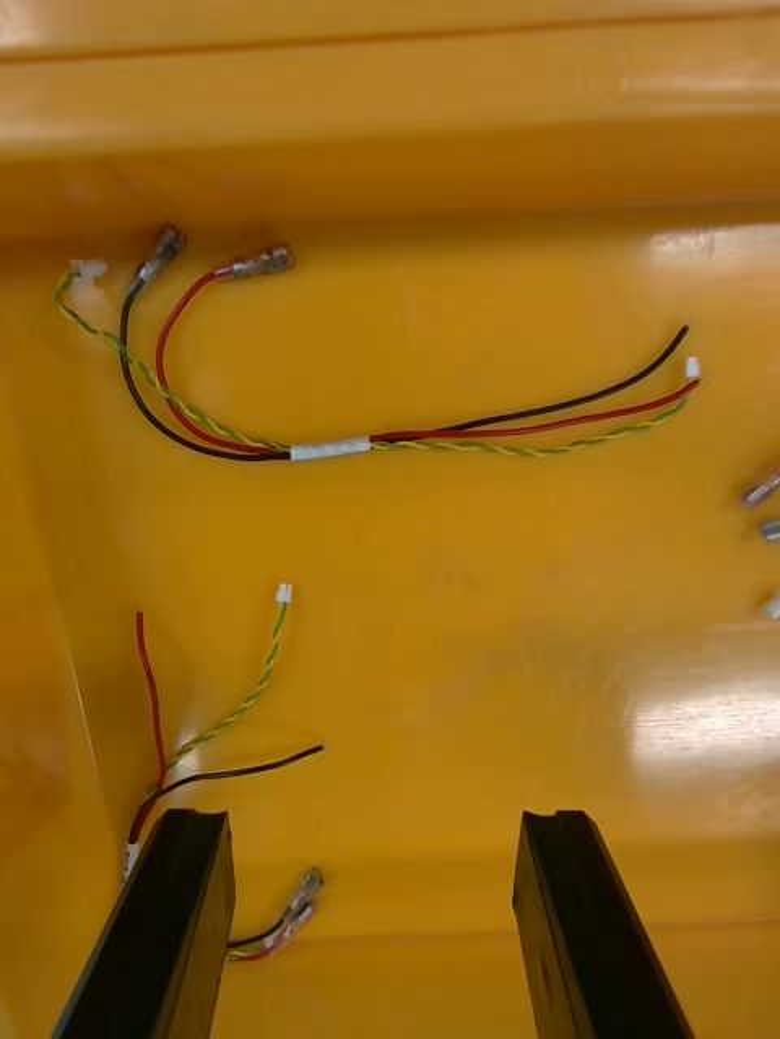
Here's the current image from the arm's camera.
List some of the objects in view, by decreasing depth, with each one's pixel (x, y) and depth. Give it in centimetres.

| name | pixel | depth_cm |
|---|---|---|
| wire harness | [301, 908] | 24.9 |
| wire harness | [216, 439] | 19.4 |

